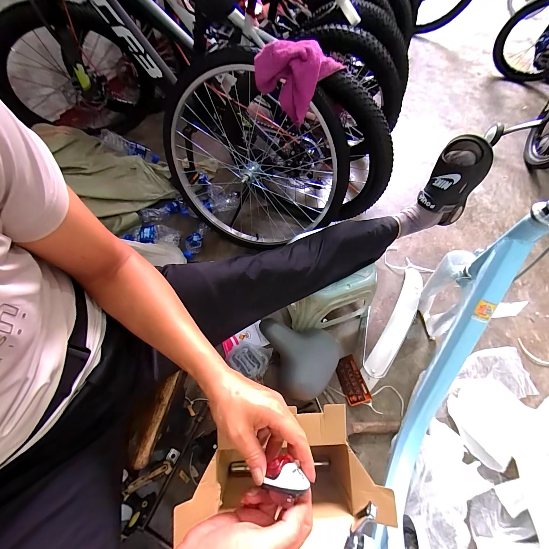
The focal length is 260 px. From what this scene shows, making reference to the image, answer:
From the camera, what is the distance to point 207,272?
50.5 centimetres

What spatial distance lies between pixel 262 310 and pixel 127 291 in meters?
0.280

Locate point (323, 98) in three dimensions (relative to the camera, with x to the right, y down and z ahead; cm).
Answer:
(11.5, -41.5, 60.8)

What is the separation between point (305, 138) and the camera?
2.644 ft

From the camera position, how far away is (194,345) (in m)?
0.342

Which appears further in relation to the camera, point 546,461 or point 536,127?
point 536,127

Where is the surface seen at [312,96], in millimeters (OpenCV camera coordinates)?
(88, -410, 595)

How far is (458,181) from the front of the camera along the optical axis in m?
0.621

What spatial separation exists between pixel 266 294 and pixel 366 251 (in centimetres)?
31.3

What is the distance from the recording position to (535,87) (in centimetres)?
170.4

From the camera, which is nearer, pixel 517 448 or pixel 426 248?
pixel 517 448

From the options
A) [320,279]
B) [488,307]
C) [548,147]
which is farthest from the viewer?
[548,147]

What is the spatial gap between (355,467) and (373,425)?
244 millimetres

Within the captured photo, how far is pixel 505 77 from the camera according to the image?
5.578 ft

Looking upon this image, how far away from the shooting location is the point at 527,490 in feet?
2.076

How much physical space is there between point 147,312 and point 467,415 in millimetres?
888

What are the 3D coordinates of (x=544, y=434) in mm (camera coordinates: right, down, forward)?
(698, 415, 670)

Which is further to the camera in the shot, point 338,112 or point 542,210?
point 338,112

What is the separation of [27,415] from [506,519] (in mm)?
992

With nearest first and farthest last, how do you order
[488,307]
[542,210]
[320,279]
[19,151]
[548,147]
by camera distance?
[19,151]
[542,210]
[488,307]
[320,279]
[548,147]

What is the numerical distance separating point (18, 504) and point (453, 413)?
93.3 cm

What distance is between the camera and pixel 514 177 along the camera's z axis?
1249 mm

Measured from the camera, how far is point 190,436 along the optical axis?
68.4 centimetres
